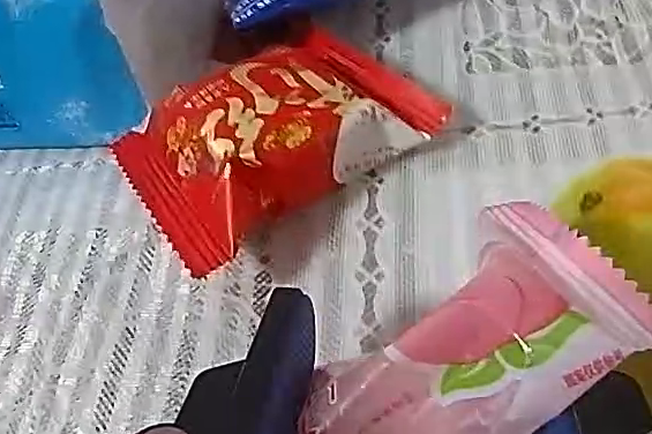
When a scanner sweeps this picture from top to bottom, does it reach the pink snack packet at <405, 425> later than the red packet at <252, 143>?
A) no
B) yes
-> B) yes
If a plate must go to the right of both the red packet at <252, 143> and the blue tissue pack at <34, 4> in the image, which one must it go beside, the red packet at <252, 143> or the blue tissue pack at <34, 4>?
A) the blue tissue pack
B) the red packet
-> B) the red packet
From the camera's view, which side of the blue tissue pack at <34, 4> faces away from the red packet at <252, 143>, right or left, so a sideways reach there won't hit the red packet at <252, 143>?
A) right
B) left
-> B) left
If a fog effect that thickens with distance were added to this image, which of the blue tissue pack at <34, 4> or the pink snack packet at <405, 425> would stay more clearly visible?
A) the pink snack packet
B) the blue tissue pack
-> A) the pink snack packet
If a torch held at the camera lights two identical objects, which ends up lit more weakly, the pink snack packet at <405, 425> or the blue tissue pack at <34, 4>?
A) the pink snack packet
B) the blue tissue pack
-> B) the blue tissue pack
